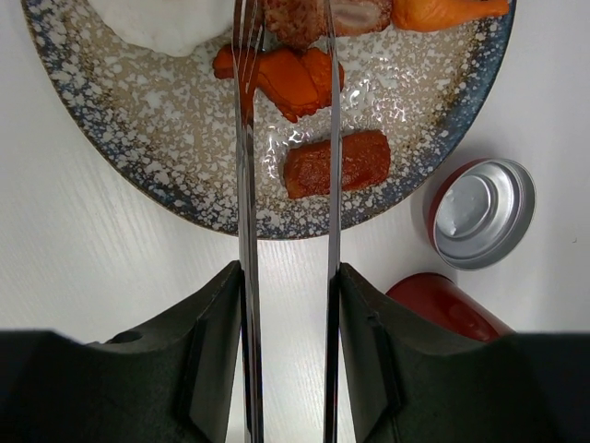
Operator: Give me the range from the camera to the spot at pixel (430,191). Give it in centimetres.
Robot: approximately 27.8 cm
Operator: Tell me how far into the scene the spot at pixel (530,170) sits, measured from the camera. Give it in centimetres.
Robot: approximately 29.4 cm
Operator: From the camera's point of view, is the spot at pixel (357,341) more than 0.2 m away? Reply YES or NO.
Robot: NO
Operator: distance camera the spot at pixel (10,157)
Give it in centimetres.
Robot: approximately 20.4 cm
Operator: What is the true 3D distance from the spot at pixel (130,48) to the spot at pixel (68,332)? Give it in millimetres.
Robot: approximately 193 mm
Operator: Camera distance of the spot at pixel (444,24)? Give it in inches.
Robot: approximately 8.3 in
